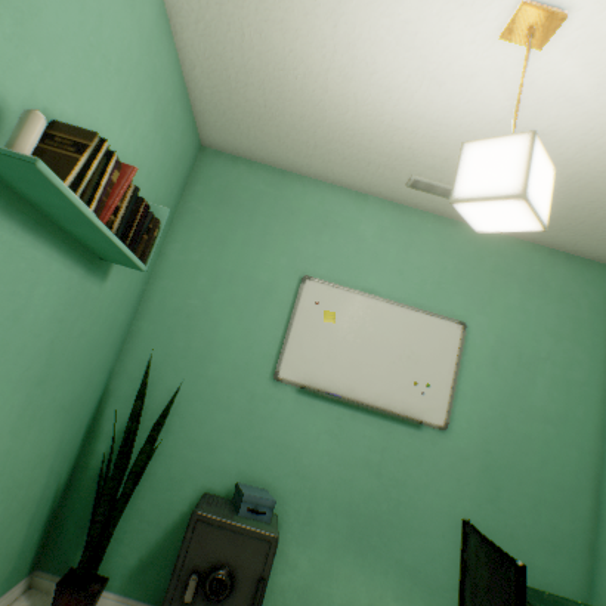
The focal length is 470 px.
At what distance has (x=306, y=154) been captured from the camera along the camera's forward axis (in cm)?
264

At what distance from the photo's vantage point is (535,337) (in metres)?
2.85

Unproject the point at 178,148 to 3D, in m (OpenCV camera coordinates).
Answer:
(-0.68, -0.84, 2.48)

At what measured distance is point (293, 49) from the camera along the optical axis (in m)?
1.83

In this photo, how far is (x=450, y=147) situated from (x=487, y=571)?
170 centimetres

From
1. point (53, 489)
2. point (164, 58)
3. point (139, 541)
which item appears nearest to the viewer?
point (164, 58)

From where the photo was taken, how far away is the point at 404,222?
9.55ft

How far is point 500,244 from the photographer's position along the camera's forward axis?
2.93 metres

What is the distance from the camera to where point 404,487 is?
8.69 ft

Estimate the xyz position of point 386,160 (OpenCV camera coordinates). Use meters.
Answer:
(0.45, -0.77, 2.47)

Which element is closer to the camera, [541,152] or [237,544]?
[541,152]

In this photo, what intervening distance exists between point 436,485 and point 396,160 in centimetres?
175

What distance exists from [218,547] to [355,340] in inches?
48.2

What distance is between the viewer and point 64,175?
121cm

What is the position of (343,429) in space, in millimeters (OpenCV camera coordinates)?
(221, 674, 2676)

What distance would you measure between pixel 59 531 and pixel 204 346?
1133 mm

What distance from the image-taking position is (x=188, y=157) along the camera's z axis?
270cm

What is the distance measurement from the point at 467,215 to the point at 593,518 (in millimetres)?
2233

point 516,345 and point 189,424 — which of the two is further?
point 516,345

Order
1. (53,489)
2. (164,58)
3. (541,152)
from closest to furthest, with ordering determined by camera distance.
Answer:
(541,152)
(164,58)
(53,489)

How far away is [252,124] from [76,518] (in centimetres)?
222

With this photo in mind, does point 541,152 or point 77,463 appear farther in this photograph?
point 77,463

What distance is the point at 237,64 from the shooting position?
2.02 meters
